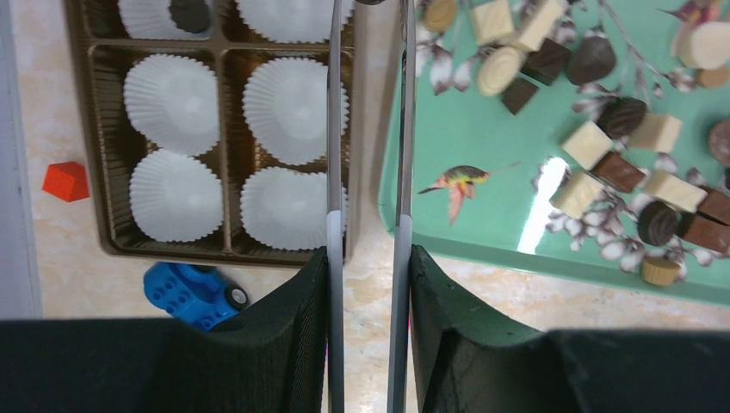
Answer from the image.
Operator: Suppose the orange block located at (64, 184) gets towed away from the blue toy car located at (188, 290). Which side of the orange block located at (64, 184) is at the back, right or left?
Robot: right
Operator: Moving the center of a region of interest from the orange block located at (64, 184) over to the blue toy car located at (188, 290), is the horizontal move to the right or left?
Robot: right
Operator: If the green tray located at (508, 232) were nudged toward the picture's centre line, which way would it travel, right or left?
Robot: left
Operator: Which of the orange block located at (64, 184) or the blue toy car located at (188, 290) would a wiper moving upward from the image's bottom border reach sooner?
Robot: the blue toy car
